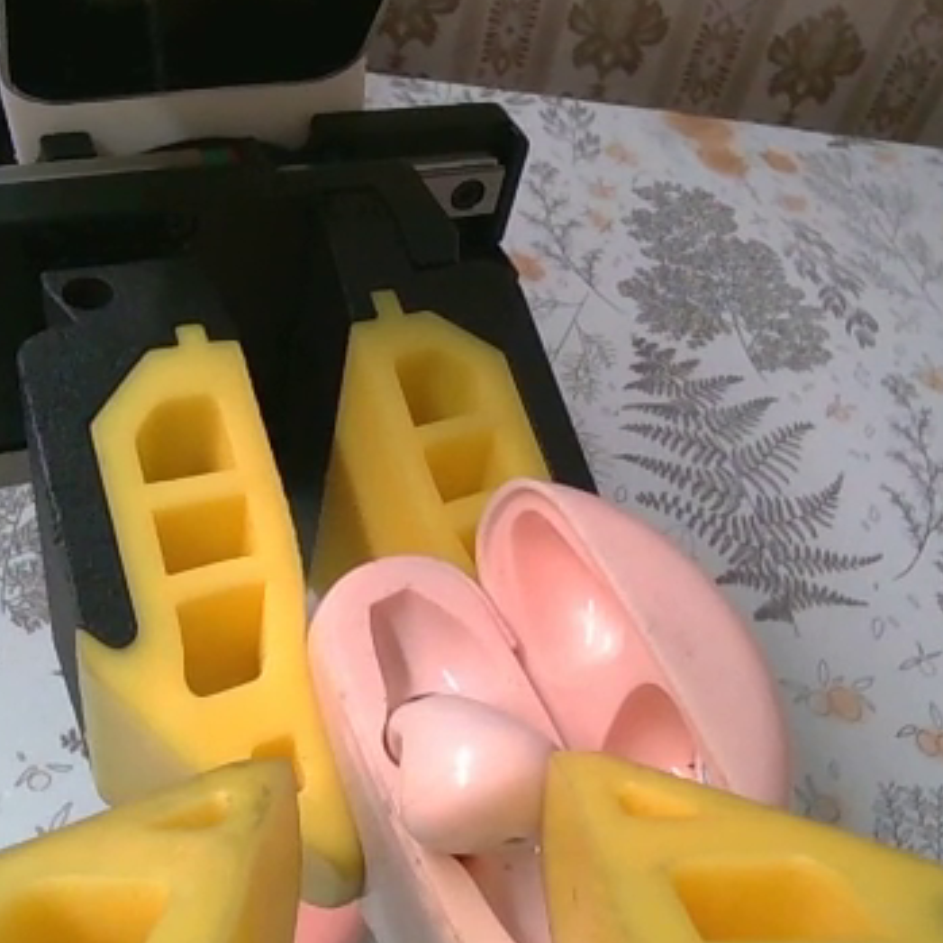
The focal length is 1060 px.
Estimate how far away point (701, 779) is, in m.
0.096
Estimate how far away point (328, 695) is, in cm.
10.9
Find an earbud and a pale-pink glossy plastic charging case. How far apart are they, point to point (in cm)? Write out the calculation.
Earbud: at (474, 763), depth ≈ 9.4 cm
Pale-pink glossy plastic charging case: at (590, 628), depth ≈ 10.9 cm
Offset in the image plane ≈ 1.6 cm
Depth offset = 10.9 - 9.4 = 1.5 cm
Distance = √(offset in the image plane² + depth offset²) = √(1.6² + 1.5²) = 2.2 cm
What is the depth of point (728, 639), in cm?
10.1
